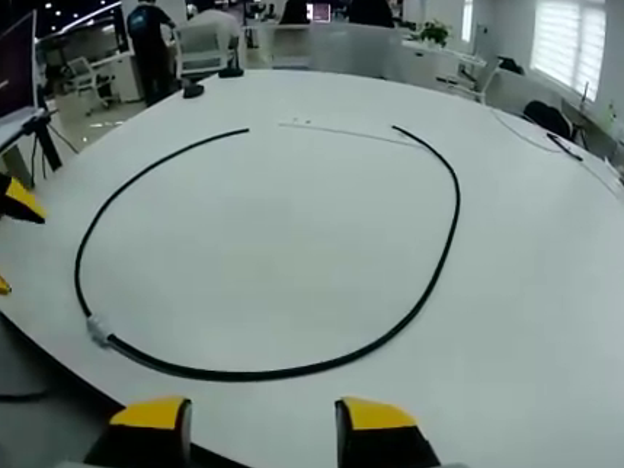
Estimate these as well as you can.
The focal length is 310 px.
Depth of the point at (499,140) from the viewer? That's 26.9 inches.
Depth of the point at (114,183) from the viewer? That's 17.7 inches.
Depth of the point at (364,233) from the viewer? That's 14.4 inches.
